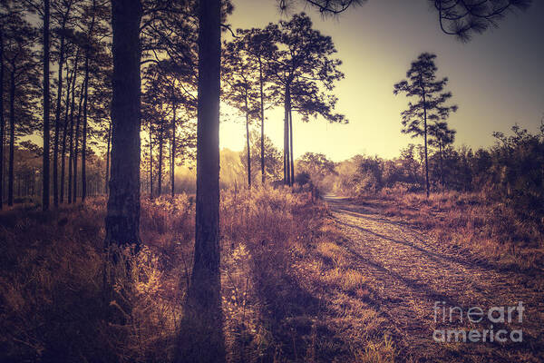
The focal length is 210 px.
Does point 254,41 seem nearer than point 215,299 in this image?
No

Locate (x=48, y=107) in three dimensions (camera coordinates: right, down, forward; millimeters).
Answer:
(-12209, -4037, 11281)

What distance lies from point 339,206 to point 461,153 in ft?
52.2

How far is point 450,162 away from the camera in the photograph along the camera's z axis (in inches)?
898

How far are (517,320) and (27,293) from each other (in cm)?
710

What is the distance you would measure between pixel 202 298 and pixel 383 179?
2949cm

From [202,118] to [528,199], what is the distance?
12.2 metres

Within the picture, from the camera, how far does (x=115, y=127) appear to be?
4.07m

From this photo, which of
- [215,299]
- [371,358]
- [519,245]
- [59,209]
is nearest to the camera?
[371,358]

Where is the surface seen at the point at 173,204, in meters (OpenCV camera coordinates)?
(-4.72, 1.11, 9.90)

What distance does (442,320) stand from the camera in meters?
3.25

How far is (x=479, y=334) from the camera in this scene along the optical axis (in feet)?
9.42

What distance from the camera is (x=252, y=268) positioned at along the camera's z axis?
433 cm

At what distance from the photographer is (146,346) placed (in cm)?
215

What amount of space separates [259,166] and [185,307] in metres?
30.4

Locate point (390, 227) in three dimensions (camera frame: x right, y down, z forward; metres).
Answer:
(5.48, 2.12, 9.56)

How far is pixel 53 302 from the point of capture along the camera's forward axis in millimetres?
2750

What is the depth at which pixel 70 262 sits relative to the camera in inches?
143

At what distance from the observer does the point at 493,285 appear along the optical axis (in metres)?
4.27

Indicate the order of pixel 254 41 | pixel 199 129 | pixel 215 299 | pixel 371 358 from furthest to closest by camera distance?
pixel 254 41, pixel 199 129, pixel 215 299, pixel 371 358

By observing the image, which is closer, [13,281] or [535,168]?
[13,281]

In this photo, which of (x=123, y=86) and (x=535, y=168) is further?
(x=535, y=168)

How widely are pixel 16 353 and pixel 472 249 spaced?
31.2 ft
